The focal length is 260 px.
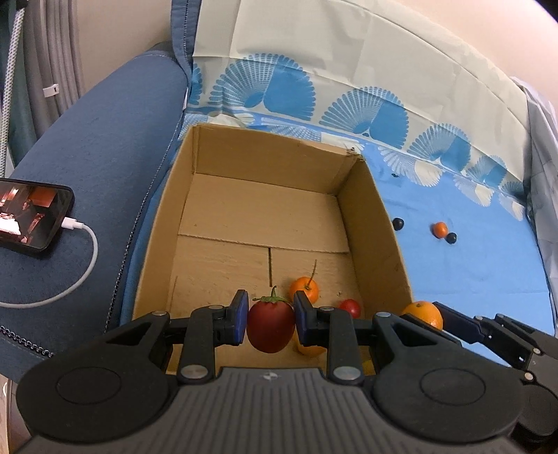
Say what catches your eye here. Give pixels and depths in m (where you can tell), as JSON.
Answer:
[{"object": "long stem", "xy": [313, 272]}, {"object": "dark red tomato", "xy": [271, 327], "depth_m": 0.132}, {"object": "phone", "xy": [33, 218]}, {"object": "small red tomato", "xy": [351, 306]}, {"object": "cardboard box", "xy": [195, 265], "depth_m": 0.331}, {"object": "white charging cable", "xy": [95, 251]}]

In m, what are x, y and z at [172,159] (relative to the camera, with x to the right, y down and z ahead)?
(-0.200, -0.148, 0.478)

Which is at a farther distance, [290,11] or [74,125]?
[290,11]

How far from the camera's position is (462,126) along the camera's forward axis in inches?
24.28

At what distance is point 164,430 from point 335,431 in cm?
3.5

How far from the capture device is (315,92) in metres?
0.571

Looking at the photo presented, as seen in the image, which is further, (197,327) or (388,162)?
(388,162)

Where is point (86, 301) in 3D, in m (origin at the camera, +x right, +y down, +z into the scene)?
(-0.181, 0.066, 0.199)

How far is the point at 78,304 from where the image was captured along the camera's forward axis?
188 mm

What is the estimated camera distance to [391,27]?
0.443m

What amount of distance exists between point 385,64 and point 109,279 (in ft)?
2.388

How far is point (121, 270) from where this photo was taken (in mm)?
284

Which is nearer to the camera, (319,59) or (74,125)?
(74,125)

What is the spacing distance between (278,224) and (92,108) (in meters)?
0.358

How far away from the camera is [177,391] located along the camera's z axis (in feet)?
0.171

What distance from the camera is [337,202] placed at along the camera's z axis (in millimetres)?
464

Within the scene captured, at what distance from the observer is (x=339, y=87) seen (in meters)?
0.562

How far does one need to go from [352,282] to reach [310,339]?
29.5cm
